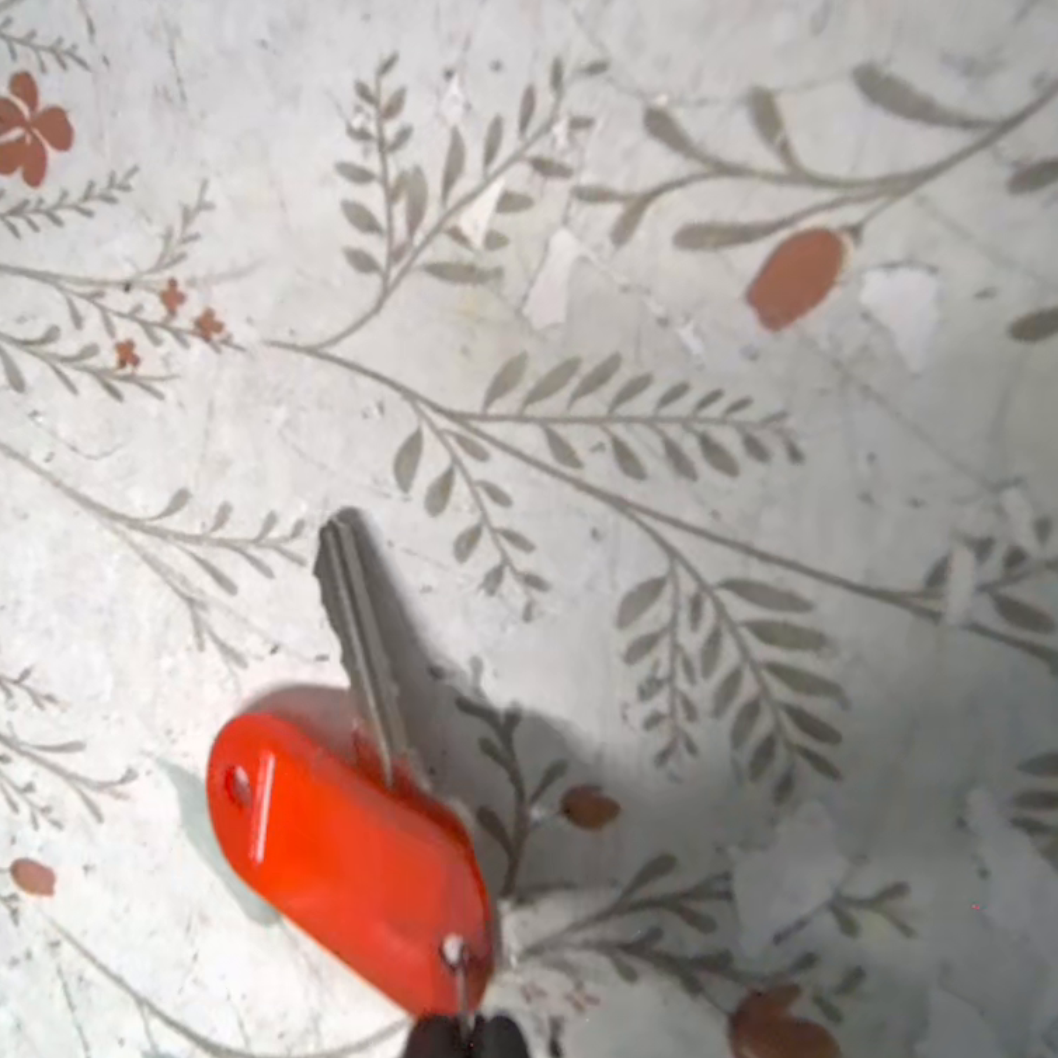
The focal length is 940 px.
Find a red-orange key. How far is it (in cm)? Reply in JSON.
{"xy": [355, 856], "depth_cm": 11.3}
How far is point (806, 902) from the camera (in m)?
0.105
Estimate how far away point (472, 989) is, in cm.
10.8
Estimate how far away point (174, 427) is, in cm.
12.6
